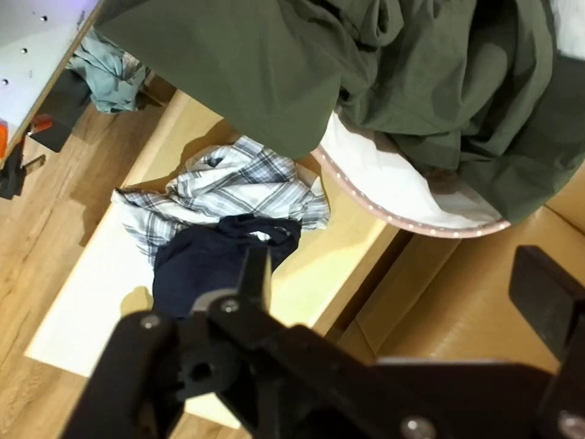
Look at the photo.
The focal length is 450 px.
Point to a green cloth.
x=442, y=80
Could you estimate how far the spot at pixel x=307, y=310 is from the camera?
39 in
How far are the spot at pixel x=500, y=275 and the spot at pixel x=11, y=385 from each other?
58 in
